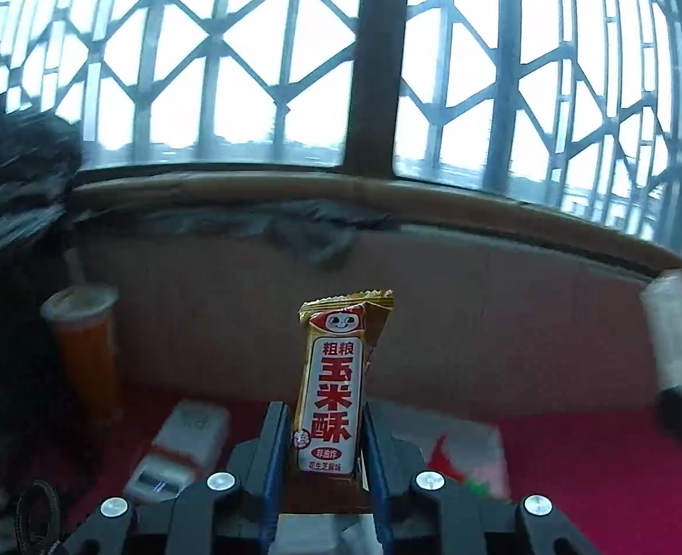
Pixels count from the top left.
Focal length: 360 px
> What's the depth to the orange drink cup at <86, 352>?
About 12.3 in.
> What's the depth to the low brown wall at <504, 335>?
About 17.5 in.
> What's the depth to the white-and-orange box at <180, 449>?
About 12.3 in.
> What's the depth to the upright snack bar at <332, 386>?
About 4.2 in.
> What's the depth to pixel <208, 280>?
About 16.0 in.
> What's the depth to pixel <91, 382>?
About 13.0 in.
